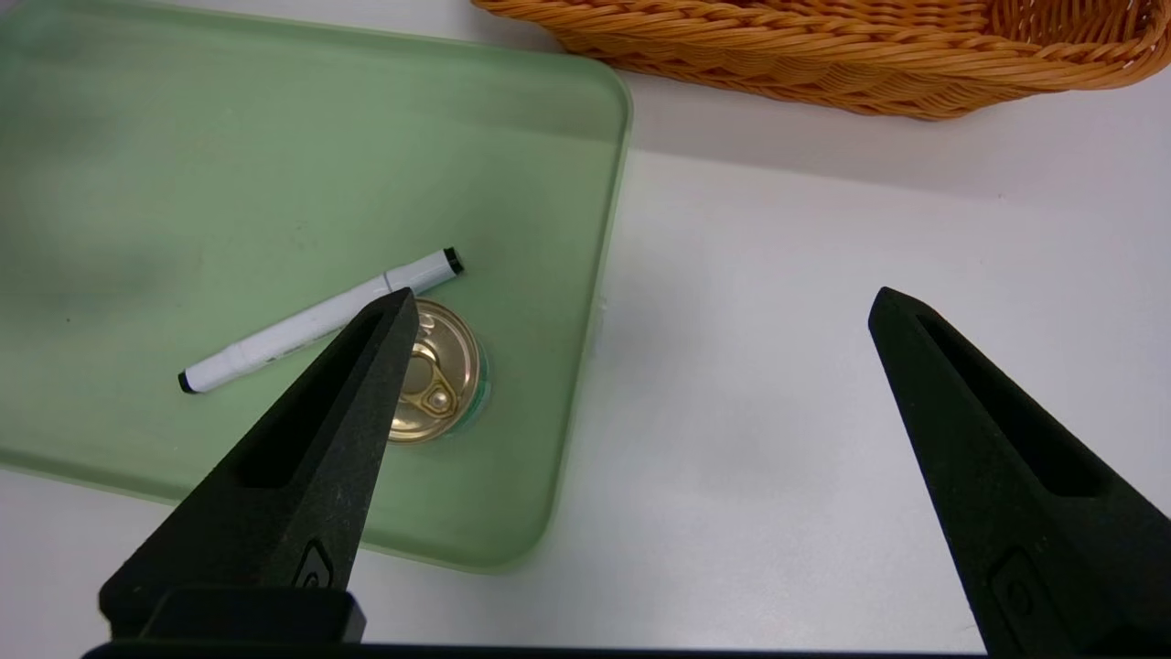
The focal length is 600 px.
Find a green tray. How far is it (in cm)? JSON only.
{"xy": [250, 158], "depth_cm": 33.3}
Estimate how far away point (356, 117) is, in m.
0.34
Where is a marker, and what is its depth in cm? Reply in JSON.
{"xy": [303, 328], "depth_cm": 29.6}
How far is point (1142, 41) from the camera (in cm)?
21.9
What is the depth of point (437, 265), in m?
0.30
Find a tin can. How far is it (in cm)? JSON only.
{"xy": [445, 383], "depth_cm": 26.4}
